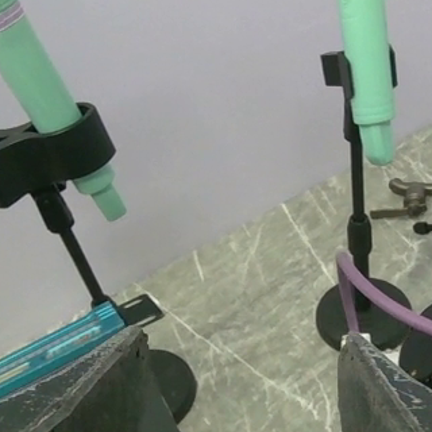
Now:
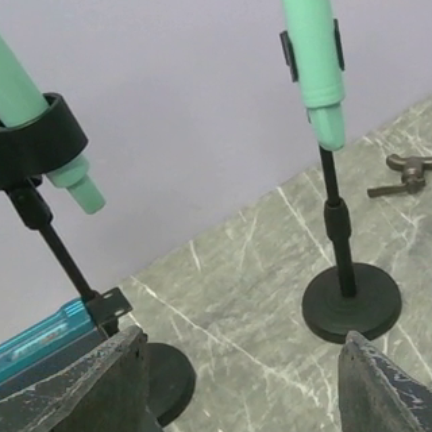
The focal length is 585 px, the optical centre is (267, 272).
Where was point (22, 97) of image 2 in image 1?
[58, 106]
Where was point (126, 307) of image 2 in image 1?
[157, 314]
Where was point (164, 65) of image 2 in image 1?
[181, 80]
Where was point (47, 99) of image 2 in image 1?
[81, 108]
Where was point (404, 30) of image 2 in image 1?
[412, 59]
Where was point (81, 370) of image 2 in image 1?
on the gripper
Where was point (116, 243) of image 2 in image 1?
[123, 250]
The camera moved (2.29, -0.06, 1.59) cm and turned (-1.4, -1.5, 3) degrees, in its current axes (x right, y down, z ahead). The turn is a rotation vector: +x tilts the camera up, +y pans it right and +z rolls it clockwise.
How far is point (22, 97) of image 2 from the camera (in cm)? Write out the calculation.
In image 1: (58, 106)
Lens distortion: small
With the camera's turn undone = (58, 106) rotated by (1.4, 1.5, -3) degrees = (65, 103)
Parallax in x = 65 - 22 = 43 px
Pixels from centre = 65 - 267 = -202 px
Depth = (focal length * move right - pixels from centre * move ahead) / parallax = (585 * 2.29 - (-202) * 1.59) / 43 = (1339.65 - (-321.18)) / 43 = 1660.83 / 43 = 38.6 cm
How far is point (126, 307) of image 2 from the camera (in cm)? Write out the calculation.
In image 1: (157, 314)
Lens distortion: small
With the camera's turn undone = (157, 314) rotated by (1.4, 1.5, -3) degrees = (175, 305)
Parallax in x = 175 - 126 = 49 px
Pixels from centre = 175 - 267 = -92 px
Depth = (focal length * move right - pixels from centre * move ahead) / parallax = (585 * 2.29 - (-92) * 1.59) / 49 = (1339.65 - (-146.28)) / 49 = 1485.93 / 49 = 30.3 cm
